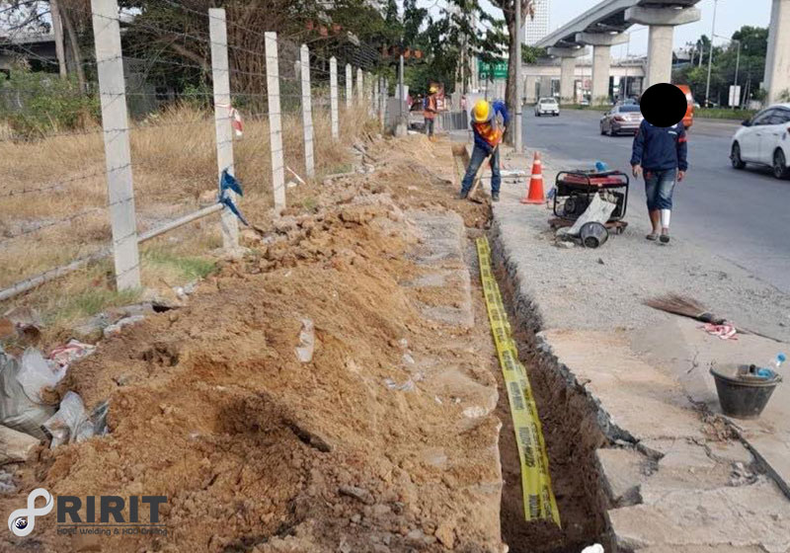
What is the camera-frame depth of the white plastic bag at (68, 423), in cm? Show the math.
Edges: (68, 391), (84, 439)
Actual size across the line of sight ≈ 23.1 cm
Size in pixels = √((84 − 68)² + (439 − 391)²) = 51 px
Focal length ≈ 790 px
Depth = focal length × actual size / size in pixels = 790 × 23.1 / 51 = 357.8 cm
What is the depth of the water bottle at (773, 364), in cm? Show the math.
Edges: (757, 375), (786, 354)
Actual size across the line of sight ≈ 20.1 cm
Size in pixels = √((786 − 757)² + (375 − 354)²) = 36 px
Depth = focal length × actual size / size in pixels = 790 × 20.1 / 36 = 441.1 cm
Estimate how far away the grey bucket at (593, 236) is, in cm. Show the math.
Edges: (578, 235), (608, 235)
Actual size across the line of sight ≈ 33.1 cm
Size in pixels = 608 − 578 = 30 px
Depth = focal length × actual size / size in pixels = 790 × 33.1 / 30 = 871.6 cm
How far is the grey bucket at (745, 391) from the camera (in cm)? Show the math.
Edges: (713, 380), (781, 380)
Actual size across the line of sight ≈ 35.6 cm
Size in pixels = 781 − 713 = 68 px
Depth = focal length × actual size / size in pixels = 790 × 35.6 / 68 = 413.6 cm
